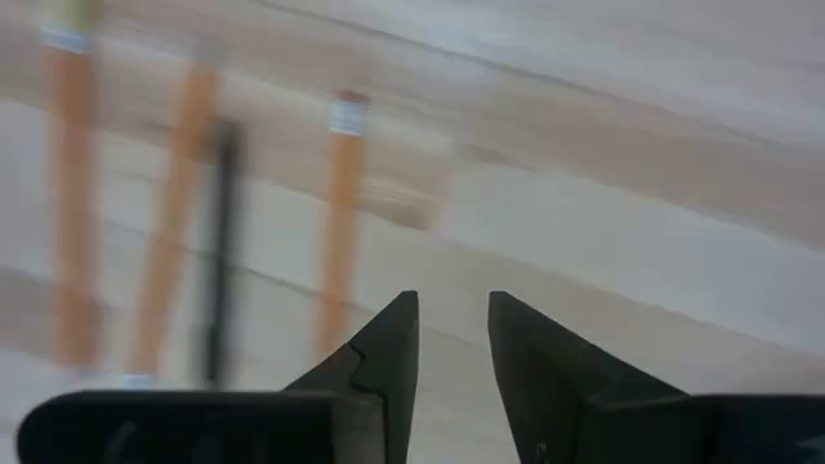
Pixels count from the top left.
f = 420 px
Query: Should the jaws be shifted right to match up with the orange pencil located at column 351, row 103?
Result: No.
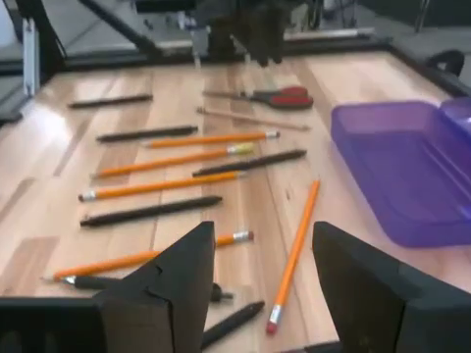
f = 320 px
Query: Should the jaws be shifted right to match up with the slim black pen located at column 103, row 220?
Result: No.
